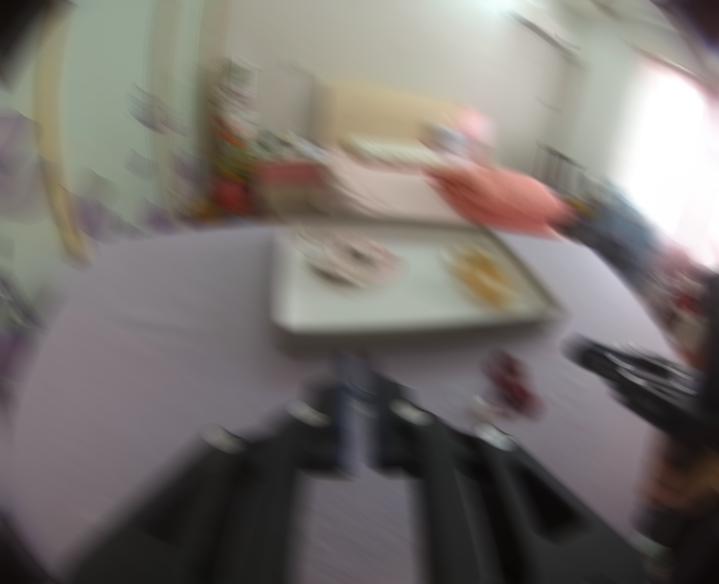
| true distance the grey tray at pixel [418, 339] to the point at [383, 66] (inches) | 89.5 |
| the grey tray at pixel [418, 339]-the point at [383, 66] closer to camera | grey tray at pixel [418, 339] |
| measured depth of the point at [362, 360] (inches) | 9.2 |
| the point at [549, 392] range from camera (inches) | 8.8 |
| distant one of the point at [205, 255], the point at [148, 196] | point at [148, 196] |
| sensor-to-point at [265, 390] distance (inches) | 7.9 |
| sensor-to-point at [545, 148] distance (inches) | 92.2 |
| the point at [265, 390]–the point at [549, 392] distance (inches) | 10.9 |
